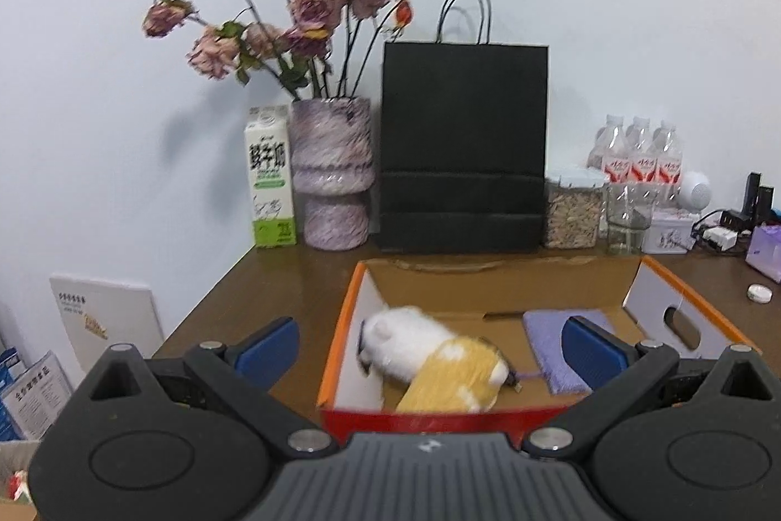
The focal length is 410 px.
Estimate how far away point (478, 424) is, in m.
0.218
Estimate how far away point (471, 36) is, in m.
0.674
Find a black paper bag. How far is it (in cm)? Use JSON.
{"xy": [463, 147], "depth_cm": 61.9}
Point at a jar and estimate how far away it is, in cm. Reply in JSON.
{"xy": [573, 210], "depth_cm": 65.0}
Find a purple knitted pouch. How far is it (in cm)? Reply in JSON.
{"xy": [545, 346], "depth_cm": 39.3}
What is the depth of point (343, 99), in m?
0.586
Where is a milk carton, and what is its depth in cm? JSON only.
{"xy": [272, 180], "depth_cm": 64.0}
